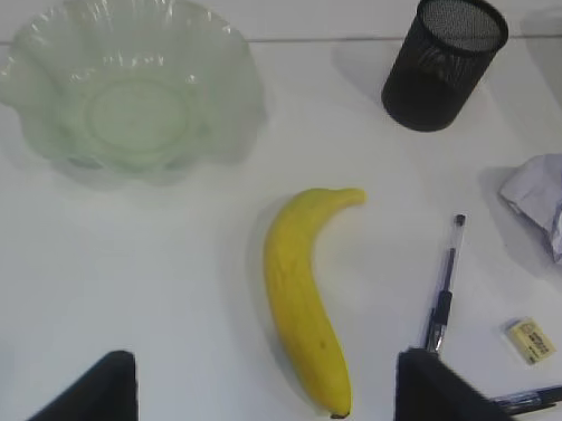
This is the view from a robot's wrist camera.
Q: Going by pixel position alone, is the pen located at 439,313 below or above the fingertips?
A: Above.
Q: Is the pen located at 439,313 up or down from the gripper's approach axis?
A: Down.
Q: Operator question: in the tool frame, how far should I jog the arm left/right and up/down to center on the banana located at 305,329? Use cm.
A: Right 3.1 cm and down 12.7 cm.
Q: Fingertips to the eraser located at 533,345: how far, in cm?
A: 38.9 cm.
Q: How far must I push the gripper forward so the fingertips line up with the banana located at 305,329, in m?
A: 0.246 m.
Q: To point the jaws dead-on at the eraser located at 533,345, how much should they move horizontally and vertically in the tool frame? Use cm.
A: Right 21.5 cm and down 16.1 cm.
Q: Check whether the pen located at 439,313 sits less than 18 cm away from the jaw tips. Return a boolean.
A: False
